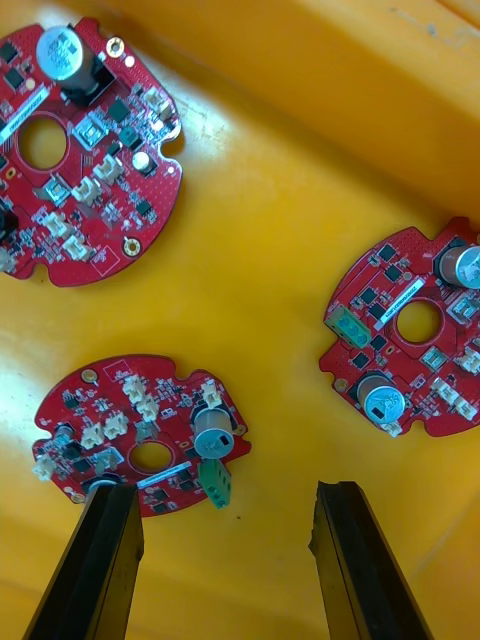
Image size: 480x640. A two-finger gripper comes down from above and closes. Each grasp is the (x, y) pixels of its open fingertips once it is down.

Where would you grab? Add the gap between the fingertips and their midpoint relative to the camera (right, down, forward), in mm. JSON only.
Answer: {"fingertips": [[86, 404], [123, 451]], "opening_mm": 29, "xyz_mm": [-53, 50, 167]}

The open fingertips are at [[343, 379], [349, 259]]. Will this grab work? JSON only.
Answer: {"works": false, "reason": "blocked"}

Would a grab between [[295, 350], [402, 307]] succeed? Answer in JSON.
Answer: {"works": true}

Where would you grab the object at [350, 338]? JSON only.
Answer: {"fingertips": [[317, 352], [377, 299]]}

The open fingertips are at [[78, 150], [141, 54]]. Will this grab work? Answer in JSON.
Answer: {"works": false, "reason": "slips"}

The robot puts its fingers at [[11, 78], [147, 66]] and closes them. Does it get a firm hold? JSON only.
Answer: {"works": true}

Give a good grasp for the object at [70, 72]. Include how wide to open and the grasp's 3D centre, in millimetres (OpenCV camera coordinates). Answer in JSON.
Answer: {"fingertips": [[42, 115], [115, 27]], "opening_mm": 38, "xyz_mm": [-52, -82, 133]}

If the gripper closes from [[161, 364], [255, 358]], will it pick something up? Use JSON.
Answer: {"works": false, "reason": "misses"}

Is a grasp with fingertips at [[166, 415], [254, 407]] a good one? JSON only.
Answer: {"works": true}

